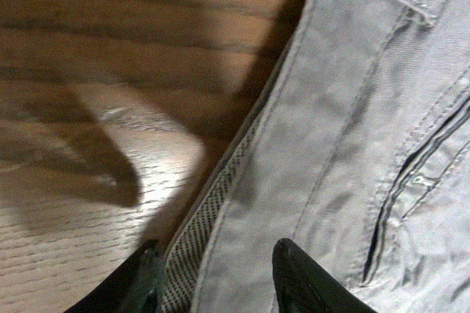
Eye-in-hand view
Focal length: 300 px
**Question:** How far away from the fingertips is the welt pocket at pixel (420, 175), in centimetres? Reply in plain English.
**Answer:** Distance from the fingertips to the welt pocket at pixel (420, 175): 12.1 centimeters.

